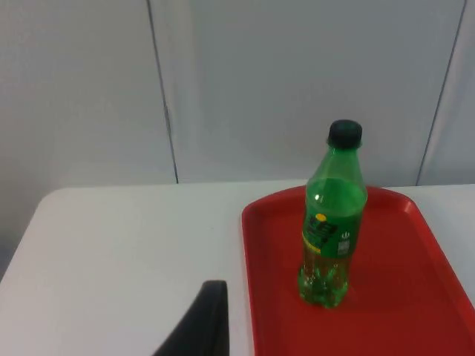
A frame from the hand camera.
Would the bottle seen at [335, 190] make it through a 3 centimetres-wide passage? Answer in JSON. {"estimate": false}
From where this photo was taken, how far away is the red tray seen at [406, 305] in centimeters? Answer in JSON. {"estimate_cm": 54.2}
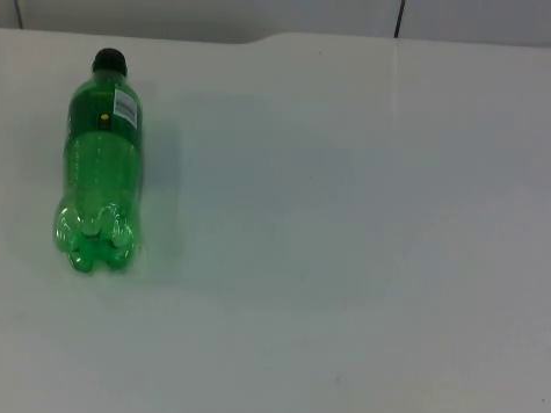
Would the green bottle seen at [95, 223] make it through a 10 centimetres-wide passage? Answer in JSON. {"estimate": true}
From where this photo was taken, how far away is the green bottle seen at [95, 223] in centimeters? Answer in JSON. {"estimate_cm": 48.9}
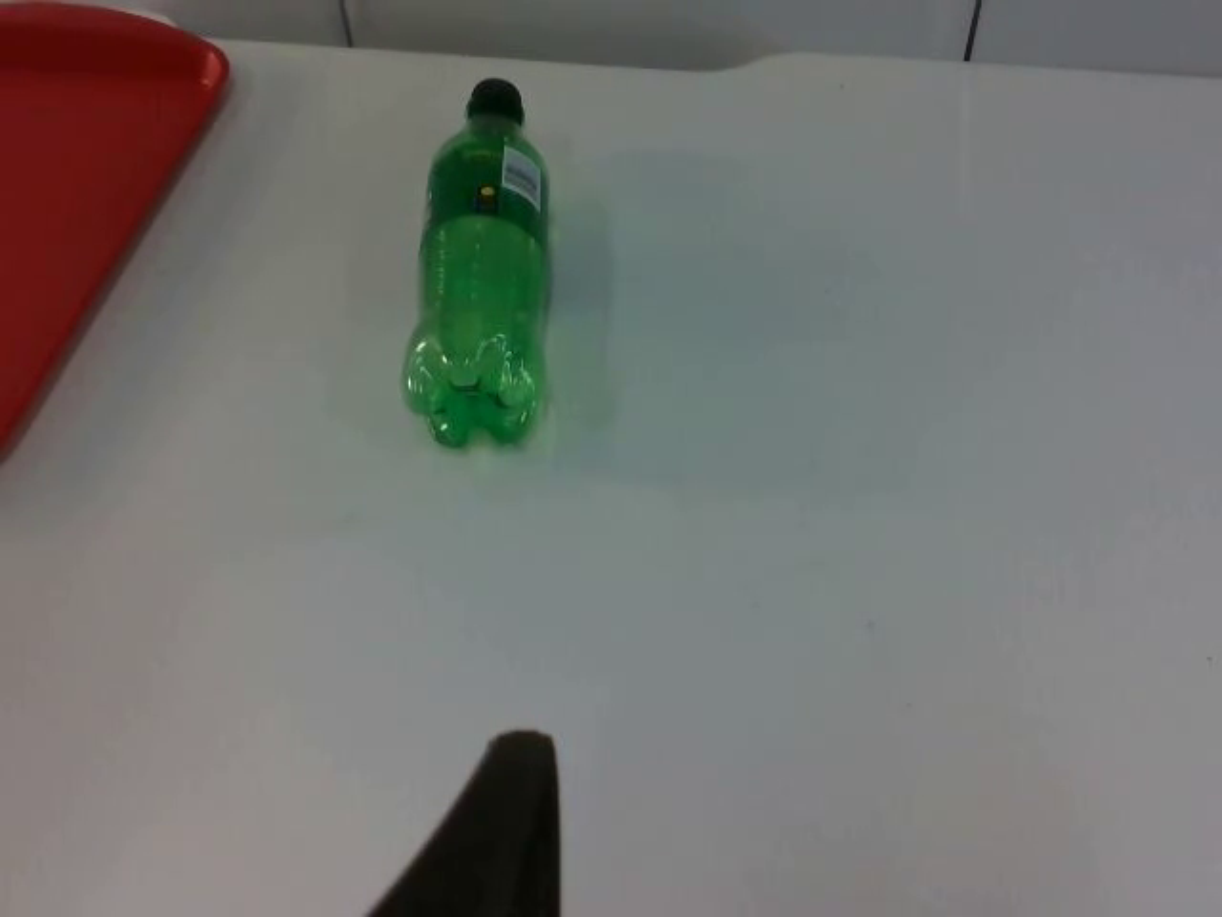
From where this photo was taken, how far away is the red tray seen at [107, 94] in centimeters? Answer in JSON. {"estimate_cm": 71.3}
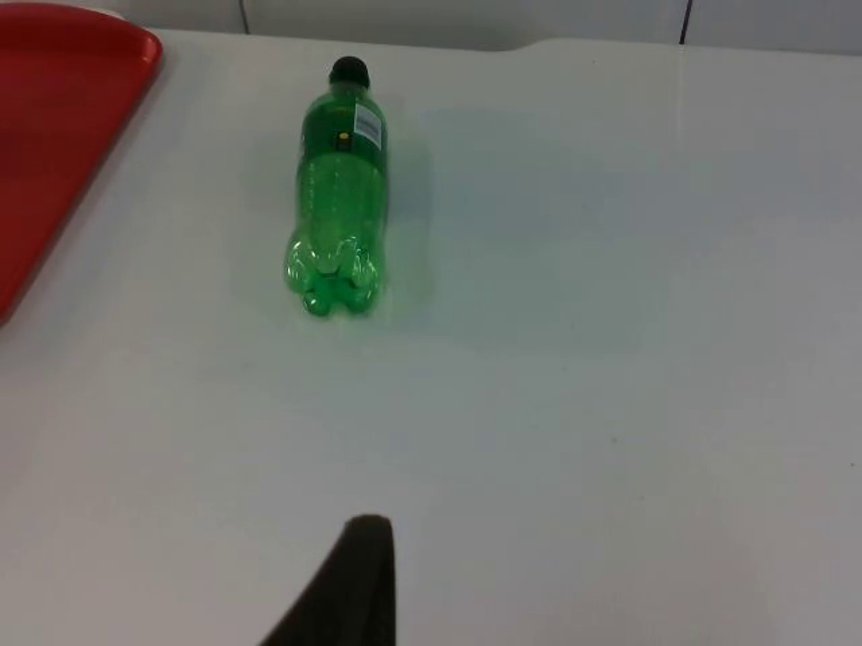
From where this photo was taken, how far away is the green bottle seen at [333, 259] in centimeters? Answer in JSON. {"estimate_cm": 48.9}
